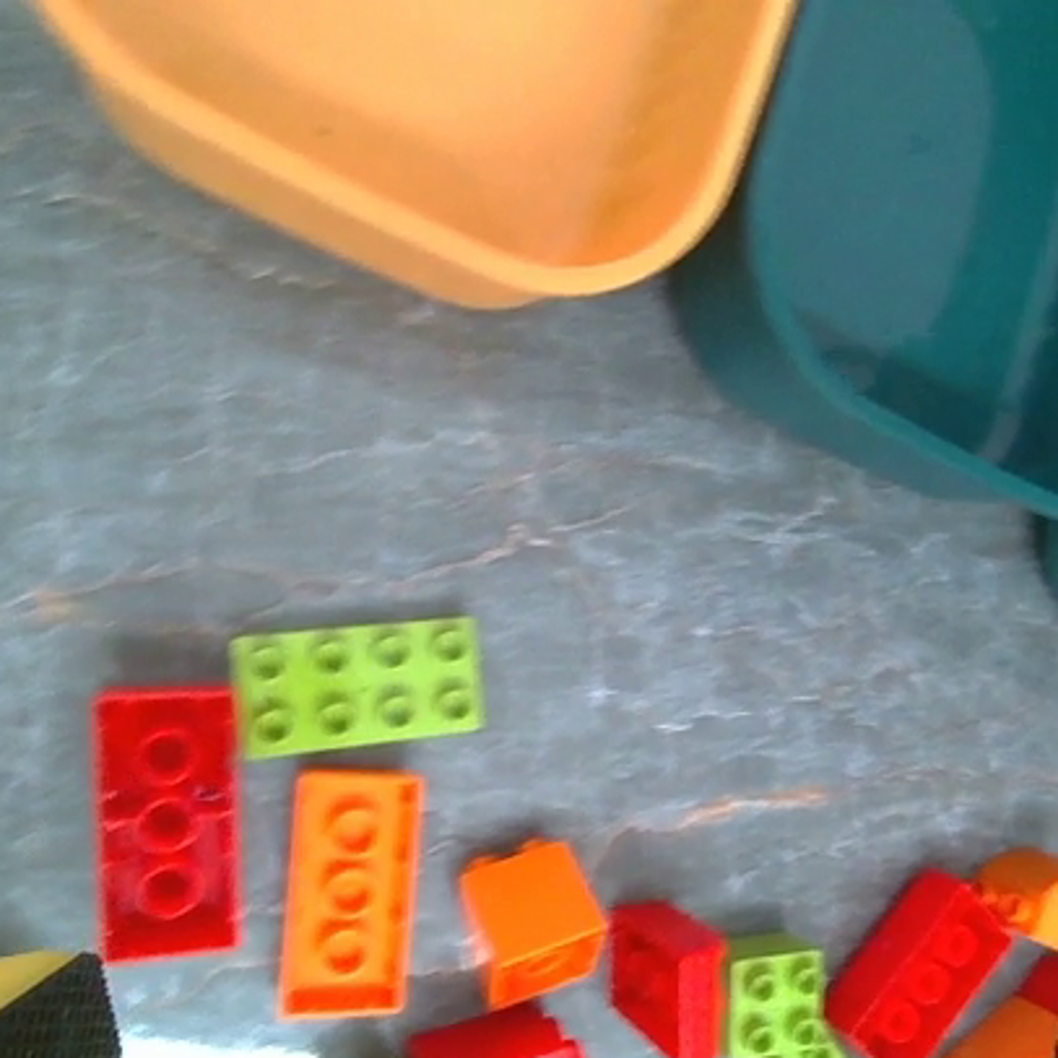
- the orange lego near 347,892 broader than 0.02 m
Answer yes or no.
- yes
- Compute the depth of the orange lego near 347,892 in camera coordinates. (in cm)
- It's about 27.1 cm away.
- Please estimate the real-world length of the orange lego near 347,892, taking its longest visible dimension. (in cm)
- 6.6 cm, roughly.
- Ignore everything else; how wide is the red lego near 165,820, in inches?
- Around 1.2 in across.
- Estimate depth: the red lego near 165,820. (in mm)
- Estimated at 243 mm.
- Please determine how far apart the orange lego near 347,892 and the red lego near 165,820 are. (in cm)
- About 5.3 cm, straight-line.
